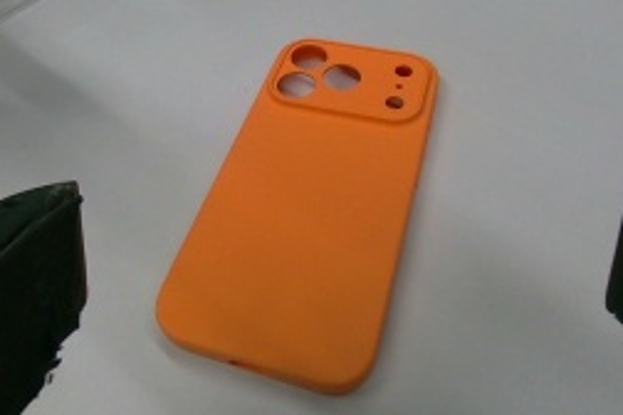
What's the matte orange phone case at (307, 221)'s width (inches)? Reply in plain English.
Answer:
The matte orange phone case at (307, 221) measures 2.9 in across.
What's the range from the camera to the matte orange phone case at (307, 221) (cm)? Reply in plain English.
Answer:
From the viewpoint of this photo, the matte orange phone case at (307, 221) is 19.4 cm away.
